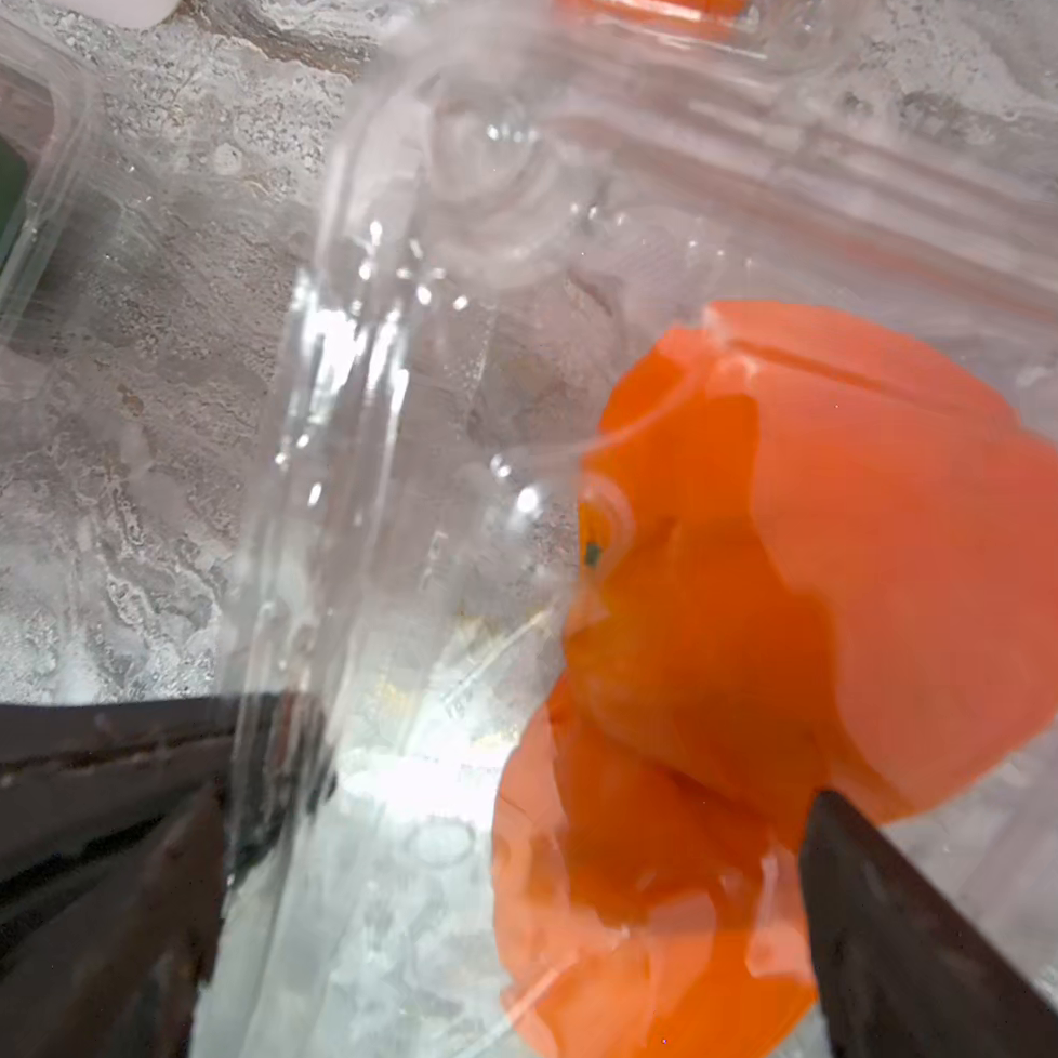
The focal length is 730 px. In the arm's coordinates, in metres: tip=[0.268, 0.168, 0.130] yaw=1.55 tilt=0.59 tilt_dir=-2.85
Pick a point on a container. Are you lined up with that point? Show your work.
Container: at (568, 187)
Spot straight below the gripper: (585, 648)
Offset right in the image ~ -0.005 m
Offset up in the image ~ 0.128 m
Image right, in the arm's axes = (cos(yaw), sin(yaw)) = (cos(1.55), sin(1.55)) = (0.021, 1.000)
Image up, in the arm's axes = (-sin(yaw), cos(yaw)) = (-1.000, 0.021)
Move = offset right * image right + offset up * image up = -0.005 * (0.021, 1.000) + 0.128 * (-1.000, 0.021) = (-0.128, -0.002) m
New position = tip + move = (0.268, 0.168) + (-0.128, -0.002) = (0.140, 0.166) m
Distance to move = sqrt((-0.128)**2 + (-0.002)**2) = 0.128 m
Lined up (within 0.02 m)? 0.128 >= 0.02, so no
